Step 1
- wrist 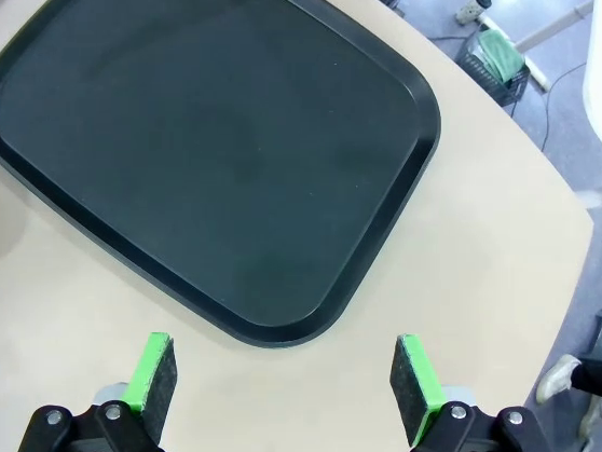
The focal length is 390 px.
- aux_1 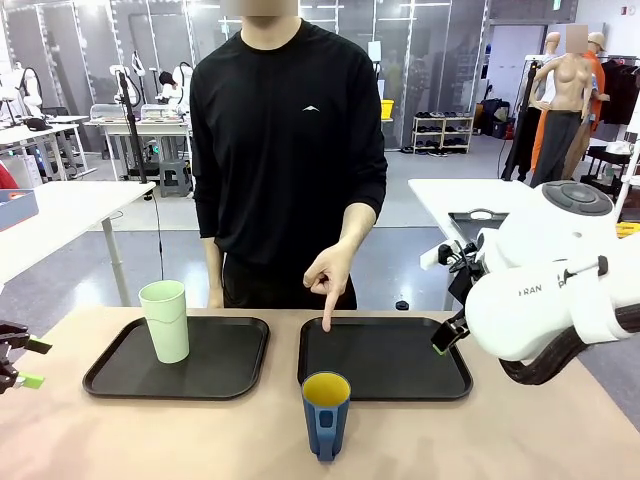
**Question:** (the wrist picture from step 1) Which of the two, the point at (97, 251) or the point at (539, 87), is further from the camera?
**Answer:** the point at (539, 87)

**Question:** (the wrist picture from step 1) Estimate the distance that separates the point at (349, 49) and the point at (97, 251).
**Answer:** 26.0 cm

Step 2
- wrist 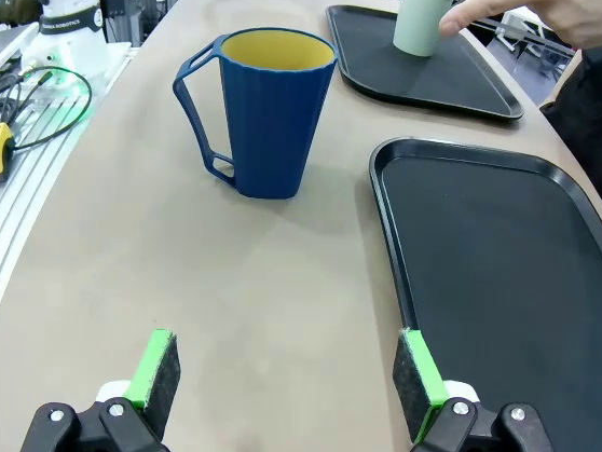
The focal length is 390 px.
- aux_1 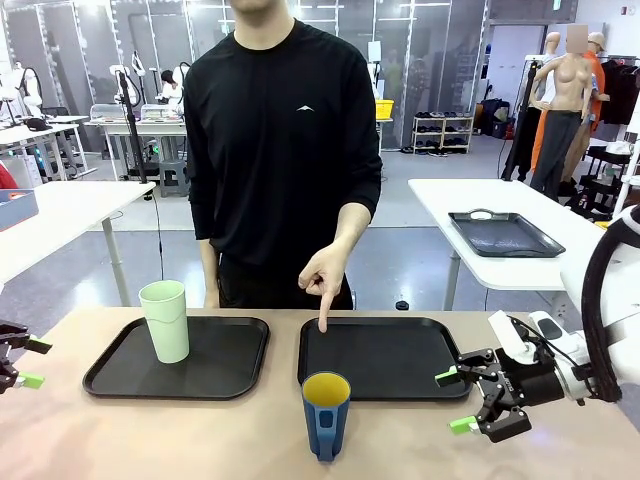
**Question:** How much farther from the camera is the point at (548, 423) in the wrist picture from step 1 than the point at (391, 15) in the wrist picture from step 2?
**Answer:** 63.9 cm

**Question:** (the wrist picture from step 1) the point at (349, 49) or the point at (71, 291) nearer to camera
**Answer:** the point at (71, 291)

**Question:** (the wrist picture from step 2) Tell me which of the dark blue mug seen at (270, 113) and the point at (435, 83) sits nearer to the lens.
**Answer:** the dark blue mug seen at (270, 113)

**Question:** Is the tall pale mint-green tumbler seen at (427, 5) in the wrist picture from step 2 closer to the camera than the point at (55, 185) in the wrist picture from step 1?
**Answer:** no

